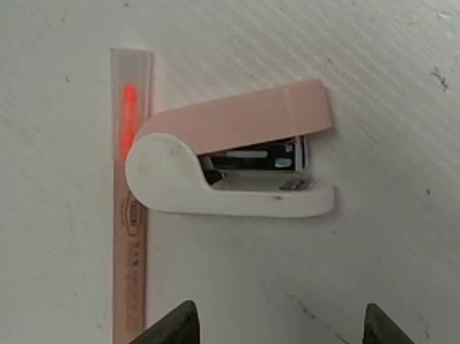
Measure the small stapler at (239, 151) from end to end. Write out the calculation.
True span ≈ 5.7 cm
Opposite edges: (126, 156), (305, 149)
Span in the image = √((305 − 126)² + (156 − 149)²) = 179 px
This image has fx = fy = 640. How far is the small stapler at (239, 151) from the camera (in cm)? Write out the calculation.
Depth = focal length × true span ÷ span in the image = 640 × 5.7 ÷ 179 = 20.4 cm
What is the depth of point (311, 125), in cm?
19.4
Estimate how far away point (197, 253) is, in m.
0.238
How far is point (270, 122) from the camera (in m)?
0.194
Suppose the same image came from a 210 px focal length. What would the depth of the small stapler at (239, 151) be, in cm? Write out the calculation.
Depth = focal length × true span ÷ span in the image = 210 × 5.7 ÷ 179 = 6.7 cm
